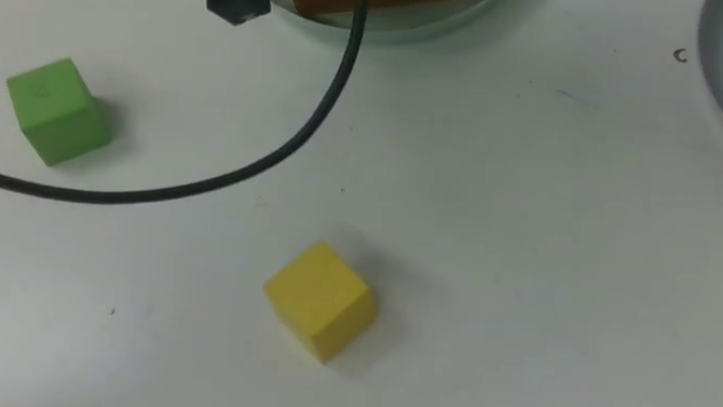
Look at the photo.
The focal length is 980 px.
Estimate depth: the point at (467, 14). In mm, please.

about 539 mm

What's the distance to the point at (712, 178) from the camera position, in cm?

about 48.8 cm

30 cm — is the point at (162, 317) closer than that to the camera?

no

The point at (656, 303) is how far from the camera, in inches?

about 18.1 in

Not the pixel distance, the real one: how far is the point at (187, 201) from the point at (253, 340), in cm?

about 8.7 cm

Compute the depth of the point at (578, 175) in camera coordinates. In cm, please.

about 49.8 cm

